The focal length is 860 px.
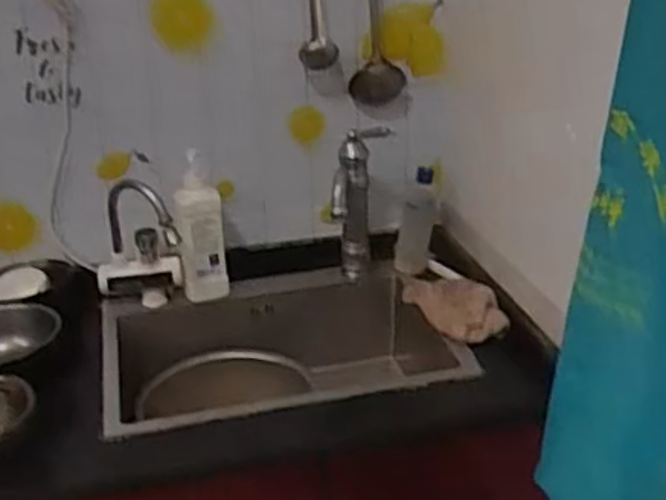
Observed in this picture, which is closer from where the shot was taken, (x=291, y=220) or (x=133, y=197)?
(x=133, y=197)

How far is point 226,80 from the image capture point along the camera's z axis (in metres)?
1.539

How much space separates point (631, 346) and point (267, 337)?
32.07 inches

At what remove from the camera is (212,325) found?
62.98 inches

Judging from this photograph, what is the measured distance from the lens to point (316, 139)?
1.563 metres

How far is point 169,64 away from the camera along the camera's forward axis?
4.913ft

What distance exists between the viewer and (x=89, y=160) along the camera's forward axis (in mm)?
1517

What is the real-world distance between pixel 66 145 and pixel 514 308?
0.828 m

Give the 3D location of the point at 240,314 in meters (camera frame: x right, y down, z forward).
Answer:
(-0.175, 0.122, 1.612)

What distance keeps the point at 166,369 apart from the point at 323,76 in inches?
23.26

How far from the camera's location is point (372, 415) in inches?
52.31

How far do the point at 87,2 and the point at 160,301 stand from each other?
21.35 inches

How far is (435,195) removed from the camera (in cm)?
166.4

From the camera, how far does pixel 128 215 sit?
4.969 ft

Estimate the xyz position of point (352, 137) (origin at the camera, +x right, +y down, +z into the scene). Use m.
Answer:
(0.036, -0.202, 1.548)

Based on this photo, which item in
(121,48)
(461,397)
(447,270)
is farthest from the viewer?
(447,270)

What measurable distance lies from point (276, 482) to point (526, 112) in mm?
861

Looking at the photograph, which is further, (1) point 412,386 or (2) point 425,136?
(2) point 425,136

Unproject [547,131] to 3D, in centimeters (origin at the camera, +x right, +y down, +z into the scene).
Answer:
(41.3, -22.7, 166.5)

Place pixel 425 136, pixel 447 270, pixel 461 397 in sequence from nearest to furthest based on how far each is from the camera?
1. pixel 461 397
2. pixel 447 270
3. pixel 425 136

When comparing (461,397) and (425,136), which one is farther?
(425,136)

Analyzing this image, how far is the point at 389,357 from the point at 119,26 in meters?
0.793

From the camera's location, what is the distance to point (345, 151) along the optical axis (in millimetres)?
1553
